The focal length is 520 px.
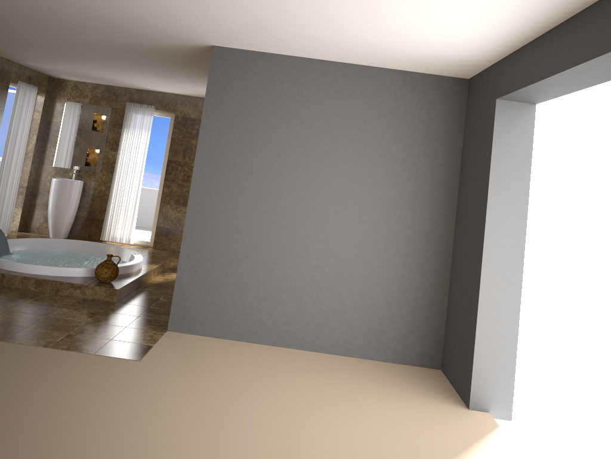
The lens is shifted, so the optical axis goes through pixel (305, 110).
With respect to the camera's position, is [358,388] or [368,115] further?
[368,115]

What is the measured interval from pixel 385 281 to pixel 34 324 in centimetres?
286

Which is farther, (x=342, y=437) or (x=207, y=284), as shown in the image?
(x=207, y=284)

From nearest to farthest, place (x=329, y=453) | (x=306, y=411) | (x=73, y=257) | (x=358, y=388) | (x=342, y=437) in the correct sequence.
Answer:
(x=329, y=453) → (x=342, y=437) → (x=306, y=411) → (x=358, y=388) → (x=73, y=257)

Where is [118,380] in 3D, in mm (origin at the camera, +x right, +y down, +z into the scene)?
(-1197, 1723, 3300)

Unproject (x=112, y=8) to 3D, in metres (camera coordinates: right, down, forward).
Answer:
(-1.47, -0.78, 3.93)

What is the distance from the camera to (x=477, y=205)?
3.96 meters

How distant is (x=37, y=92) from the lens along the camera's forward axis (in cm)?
830

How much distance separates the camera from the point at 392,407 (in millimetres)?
3448

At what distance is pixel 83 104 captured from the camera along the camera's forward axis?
847cm

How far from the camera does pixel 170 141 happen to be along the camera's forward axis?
27.6ft

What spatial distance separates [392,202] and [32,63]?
18.4 feet

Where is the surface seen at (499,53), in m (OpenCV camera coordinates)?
(1.40, -0.41, 3.73)

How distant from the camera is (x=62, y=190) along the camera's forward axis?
7.86 metres

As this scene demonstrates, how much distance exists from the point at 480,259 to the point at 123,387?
255 centimetres

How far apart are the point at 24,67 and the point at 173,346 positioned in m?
5.37

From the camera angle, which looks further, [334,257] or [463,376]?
[334,257]

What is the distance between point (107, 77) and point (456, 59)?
5474mm

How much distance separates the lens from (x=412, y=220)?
4.48 meters

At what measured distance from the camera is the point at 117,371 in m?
3.43

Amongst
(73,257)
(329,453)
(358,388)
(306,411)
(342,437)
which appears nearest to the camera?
(329,453)

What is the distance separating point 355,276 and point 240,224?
109cm

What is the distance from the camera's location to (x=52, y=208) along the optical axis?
25.8ft
